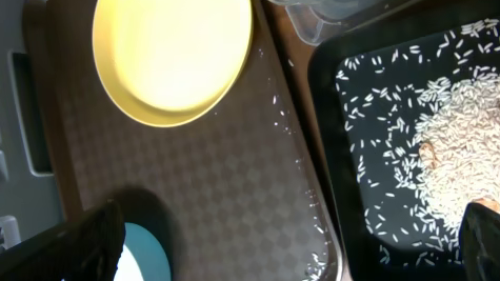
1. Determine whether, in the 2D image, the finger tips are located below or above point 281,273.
In the 2D image, the finger tips are above point 281,273.
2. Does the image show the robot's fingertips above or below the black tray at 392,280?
The robot's fingertips appear above the black tray at 392,280 in the image.
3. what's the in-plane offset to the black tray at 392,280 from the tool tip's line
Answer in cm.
Translate 7.7 cm right and 15.0 cm down.
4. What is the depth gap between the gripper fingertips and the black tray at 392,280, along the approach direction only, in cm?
Approx. 10.5 cm.
